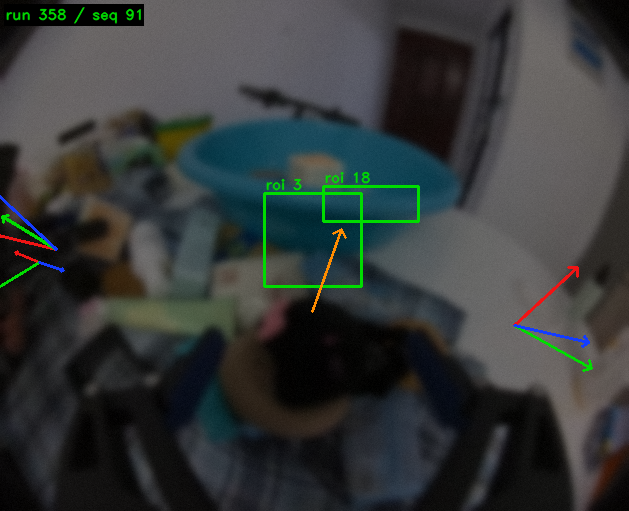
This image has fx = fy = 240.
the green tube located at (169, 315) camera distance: 6 inches
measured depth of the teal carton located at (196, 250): 7 inches
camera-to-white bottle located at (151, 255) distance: 7 inches
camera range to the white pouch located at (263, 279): 7 inches
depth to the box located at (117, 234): 7 inches
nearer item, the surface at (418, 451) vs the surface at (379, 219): The surface at (418, 451)
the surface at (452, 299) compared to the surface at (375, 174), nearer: The surface at (452, 299)
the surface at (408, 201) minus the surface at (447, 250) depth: -5 inches
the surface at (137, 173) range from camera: 13 inches
